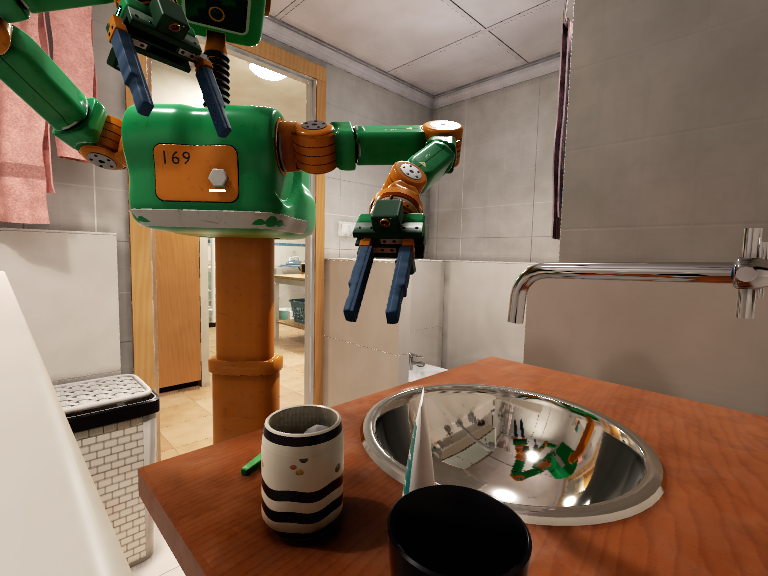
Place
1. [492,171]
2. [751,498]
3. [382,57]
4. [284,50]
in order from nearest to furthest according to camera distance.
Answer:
[751,498], [284,50], [382,57], [492,171]

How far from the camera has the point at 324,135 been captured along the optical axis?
2.116ft

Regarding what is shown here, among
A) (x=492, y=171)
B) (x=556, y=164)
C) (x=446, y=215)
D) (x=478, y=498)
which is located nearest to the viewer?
(x=478, y=498)

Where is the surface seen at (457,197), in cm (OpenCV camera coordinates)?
(50.2, -61.8, 267.4)

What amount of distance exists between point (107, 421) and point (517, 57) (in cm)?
253.2

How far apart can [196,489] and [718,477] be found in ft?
1.97

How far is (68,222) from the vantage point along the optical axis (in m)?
1.42

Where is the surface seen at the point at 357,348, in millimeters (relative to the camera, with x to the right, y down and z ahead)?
(-138, 315, 2037)

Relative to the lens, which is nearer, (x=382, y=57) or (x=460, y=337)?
(x=382, y=57)

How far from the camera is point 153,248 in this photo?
1.70 m

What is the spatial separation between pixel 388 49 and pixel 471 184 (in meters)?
0.95

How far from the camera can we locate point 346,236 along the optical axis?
91.56 inches

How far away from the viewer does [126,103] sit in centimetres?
150.0

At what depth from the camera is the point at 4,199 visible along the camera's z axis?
1.18m

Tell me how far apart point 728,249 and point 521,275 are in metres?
0.59

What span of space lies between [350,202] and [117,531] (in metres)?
1.80

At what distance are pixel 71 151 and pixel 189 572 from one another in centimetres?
143.8

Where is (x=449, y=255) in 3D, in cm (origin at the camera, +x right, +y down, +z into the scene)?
(45.9, -22.8, 274.1)

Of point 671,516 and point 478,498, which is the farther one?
point 671,516

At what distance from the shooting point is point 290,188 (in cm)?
74.6

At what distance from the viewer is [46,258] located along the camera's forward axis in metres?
1.33

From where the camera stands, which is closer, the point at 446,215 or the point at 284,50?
the point at 284,50

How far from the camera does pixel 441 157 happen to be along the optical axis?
59.6 cm
